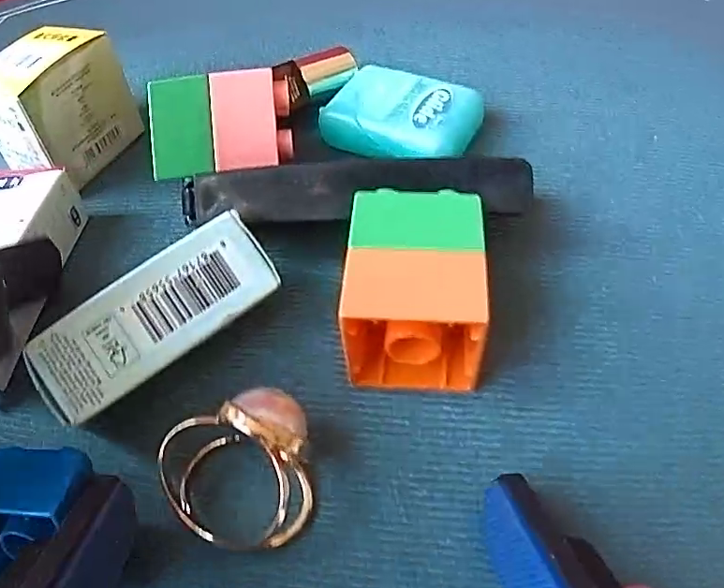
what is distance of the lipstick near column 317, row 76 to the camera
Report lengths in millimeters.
201 mm

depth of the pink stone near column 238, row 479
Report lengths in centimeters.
12.7 cm

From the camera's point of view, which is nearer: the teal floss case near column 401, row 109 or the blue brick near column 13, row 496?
The blue brick

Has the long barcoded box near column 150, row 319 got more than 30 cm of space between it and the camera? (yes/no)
No

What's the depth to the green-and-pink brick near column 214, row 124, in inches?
6.4 in

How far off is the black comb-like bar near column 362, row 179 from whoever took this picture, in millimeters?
152 mm

